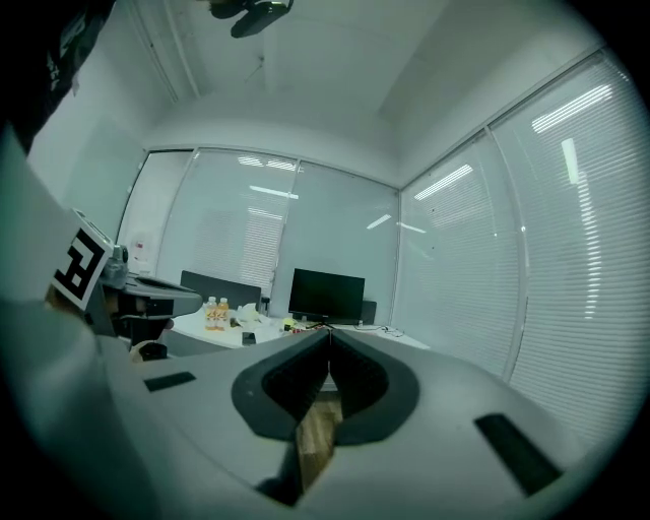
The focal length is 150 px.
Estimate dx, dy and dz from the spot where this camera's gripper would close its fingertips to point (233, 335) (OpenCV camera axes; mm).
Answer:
(-552, 417, 659)

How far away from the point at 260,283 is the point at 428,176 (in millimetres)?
1961

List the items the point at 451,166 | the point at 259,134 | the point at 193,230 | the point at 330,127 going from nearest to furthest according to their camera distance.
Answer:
the point at 451,166 < the point at 193,230 < the point at 259,134 < the point at 330,127

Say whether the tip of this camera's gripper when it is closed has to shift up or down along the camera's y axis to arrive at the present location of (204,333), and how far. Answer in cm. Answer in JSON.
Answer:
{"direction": "down", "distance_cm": 39.7}

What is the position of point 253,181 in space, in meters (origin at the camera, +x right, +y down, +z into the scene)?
(-0.769, -0.782, 1.408)

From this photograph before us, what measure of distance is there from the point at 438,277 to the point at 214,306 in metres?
1.612

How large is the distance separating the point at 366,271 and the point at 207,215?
5.640ft

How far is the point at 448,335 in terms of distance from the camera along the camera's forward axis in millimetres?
866

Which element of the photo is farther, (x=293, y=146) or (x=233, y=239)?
(x=293, y=146)

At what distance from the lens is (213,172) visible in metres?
1.325

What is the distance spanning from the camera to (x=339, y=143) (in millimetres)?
1662

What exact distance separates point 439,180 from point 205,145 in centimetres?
257.2

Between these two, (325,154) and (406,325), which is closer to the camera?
(406,325)

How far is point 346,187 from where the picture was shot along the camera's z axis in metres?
1.619

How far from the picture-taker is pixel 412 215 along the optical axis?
4.890ft

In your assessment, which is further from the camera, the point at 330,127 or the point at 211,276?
the point at 330,127

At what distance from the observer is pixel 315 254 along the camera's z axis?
1.466m

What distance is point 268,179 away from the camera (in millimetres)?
1443

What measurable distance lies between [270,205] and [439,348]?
192.1 cm

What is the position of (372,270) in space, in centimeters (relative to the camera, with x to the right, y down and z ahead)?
(47.1, 14.8, 156.9)

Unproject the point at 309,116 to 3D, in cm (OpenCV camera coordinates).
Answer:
(-24.3, -187.8, 161.7)

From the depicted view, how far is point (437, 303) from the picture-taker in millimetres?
1038

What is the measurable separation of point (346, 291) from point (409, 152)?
1885 mm

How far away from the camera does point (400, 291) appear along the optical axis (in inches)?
59.20

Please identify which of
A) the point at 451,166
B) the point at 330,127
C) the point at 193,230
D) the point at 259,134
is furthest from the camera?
the point at 330,127

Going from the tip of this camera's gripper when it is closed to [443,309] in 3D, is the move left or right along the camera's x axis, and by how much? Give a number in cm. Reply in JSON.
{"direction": "right", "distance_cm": 88.9}

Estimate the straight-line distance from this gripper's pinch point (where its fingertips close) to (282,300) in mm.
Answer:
1360
